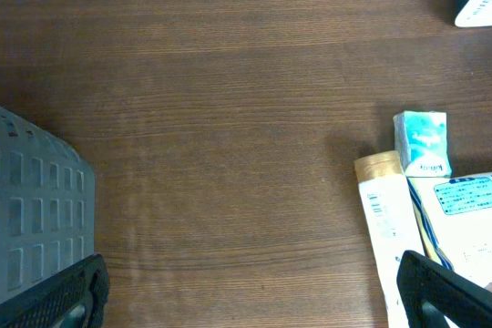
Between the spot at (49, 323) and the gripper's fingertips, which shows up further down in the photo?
the spot at (49, 323)

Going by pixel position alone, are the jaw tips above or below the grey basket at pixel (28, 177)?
below

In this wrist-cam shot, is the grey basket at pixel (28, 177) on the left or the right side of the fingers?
left

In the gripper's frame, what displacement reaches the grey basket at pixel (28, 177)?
0.177 m to the left, 0.037 m down and 0.130 m forward

